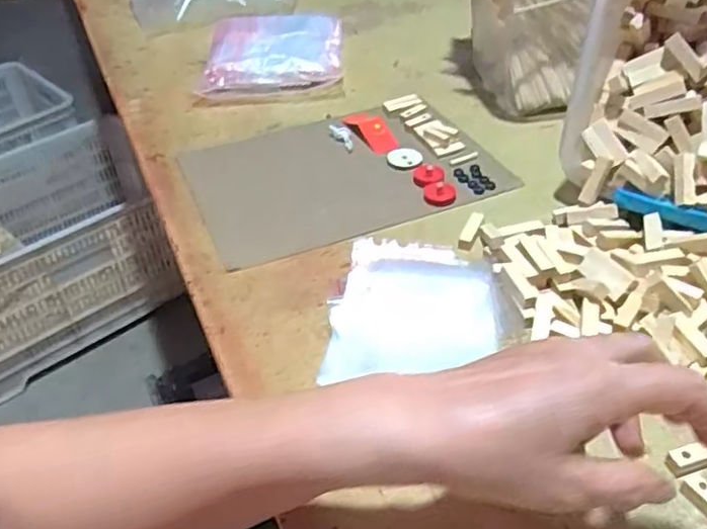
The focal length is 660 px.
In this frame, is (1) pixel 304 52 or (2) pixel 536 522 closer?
(2) pixel 536 522

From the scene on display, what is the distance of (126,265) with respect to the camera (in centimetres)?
157.6

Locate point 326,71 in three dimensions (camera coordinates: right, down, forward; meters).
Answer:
(-0.033, -0.236, 0.812)

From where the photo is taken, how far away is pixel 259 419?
288 mm

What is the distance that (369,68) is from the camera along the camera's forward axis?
0.88m

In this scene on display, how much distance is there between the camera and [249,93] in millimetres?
812

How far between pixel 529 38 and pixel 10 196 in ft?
5.24

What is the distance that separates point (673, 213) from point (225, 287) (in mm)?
364

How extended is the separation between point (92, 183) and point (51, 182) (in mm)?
112

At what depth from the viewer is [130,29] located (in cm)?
104.0

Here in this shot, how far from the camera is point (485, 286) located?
0.50m

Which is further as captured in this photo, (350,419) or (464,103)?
(464,103)

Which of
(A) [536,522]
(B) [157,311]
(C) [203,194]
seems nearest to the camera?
(A) [536,522]

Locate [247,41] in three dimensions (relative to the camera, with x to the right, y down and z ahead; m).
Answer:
(-0.141, -0.297, 0.887)

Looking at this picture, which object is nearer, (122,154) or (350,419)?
(350,419)

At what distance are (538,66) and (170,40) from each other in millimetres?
560

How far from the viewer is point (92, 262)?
4.987 feet

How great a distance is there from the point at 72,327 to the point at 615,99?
4.607 ft

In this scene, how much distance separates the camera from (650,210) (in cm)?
54.4

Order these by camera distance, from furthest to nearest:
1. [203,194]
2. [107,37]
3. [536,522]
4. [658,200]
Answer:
1. [107,37]
2. [203,194]
3. [658,200]
4. [536,522]

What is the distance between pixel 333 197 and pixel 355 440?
15.65 inches

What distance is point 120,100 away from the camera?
0.82 meters

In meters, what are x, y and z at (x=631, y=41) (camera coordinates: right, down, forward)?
(0.231, -0.185, 0.556)
